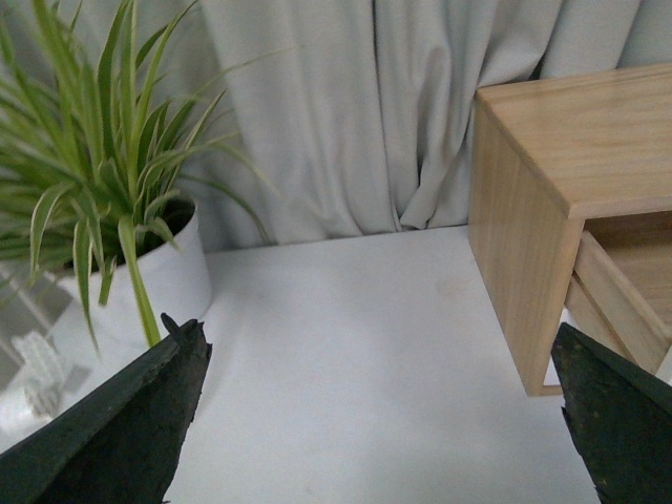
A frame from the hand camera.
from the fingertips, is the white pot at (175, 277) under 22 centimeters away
no
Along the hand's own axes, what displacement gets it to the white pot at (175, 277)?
19.0 centimeters left, then 18.8 centimeters down, then 32.5 centimeters forward
